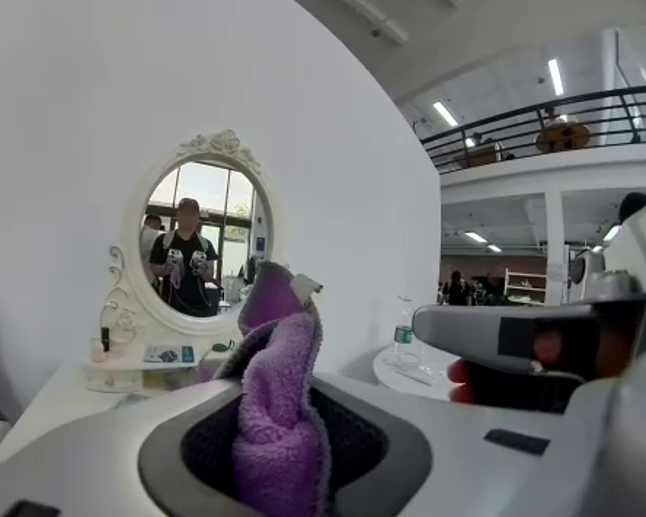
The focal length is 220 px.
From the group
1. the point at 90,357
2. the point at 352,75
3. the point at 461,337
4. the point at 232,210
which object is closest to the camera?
the point at 461,337

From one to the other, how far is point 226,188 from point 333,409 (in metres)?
0.780

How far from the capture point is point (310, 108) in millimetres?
911

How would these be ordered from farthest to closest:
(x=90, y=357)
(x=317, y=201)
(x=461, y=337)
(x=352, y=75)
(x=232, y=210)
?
(x=352, y=75) > (x=317, y=201) > (x=232, y=210) > (x=90, y=357) > (x=461, y=337)

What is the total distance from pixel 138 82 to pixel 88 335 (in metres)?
0.845

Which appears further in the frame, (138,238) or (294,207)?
(294,207)

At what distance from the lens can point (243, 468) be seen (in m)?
0.058

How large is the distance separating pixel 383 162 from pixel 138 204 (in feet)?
4.084

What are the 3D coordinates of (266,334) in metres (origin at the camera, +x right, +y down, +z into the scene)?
(-0.026, 0.036, 0.097)

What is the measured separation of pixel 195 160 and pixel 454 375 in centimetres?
81.6

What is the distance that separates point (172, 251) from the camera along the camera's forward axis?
1.945 feet

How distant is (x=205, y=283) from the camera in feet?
2.179

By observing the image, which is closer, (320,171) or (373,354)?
(320,171)

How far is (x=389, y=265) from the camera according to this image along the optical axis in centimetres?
129.8

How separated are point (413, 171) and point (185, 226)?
1507mm

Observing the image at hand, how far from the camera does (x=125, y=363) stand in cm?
41.5

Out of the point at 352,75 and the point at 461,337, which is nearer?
the point at 461,337

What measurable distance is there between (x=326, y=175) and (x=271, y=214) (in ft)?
1.134

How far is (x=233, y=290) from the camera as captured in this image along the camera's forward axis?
72.6cm

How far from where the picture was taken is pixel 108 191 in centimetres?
44.0

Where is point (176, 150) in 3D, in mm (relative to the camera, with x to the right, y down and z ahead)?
(-445, -351, 561)

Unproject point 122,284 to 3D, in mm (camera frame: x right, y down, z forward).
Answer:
(-570, 73, 472)

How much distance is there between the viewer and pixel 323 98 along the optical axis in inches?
38.08
